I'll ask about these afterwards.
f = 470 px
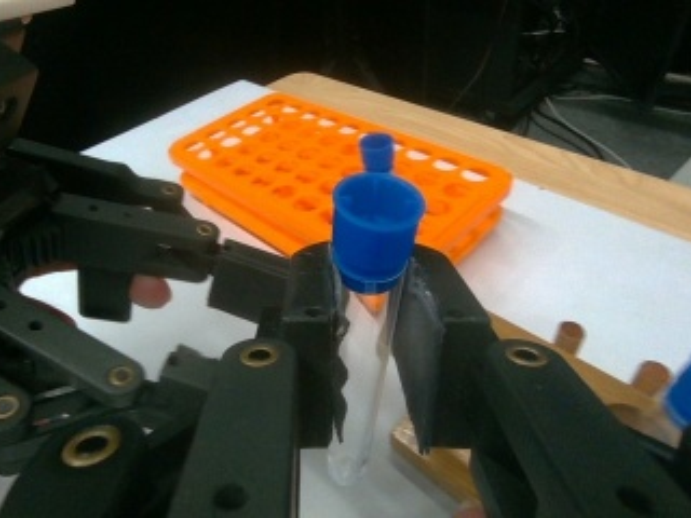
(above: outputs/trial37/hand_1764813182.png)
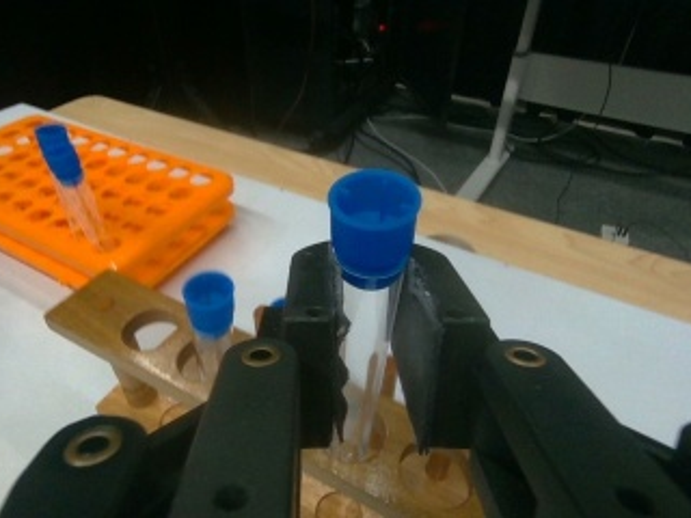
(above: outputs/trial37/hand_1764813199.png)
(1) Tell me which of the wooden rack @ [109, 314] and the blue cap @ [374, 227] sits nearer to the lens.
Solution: The blue cap.
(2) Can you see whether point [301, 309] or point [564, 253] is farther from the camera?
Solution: Point [564, 253].
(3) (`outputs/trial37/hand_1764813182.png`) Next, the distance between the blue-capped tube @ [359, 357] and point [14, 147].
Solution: Around 0.139m.
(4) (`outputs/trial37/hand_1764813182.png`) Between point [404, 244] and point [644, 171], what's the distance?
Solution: Around 1.665m.
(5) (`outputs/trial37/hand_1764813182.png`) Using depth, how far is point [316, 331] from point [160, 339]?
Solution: Around 0.247m.
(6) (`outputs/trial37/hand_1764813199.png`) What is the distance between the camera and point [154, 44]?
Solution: Around 1.459m.
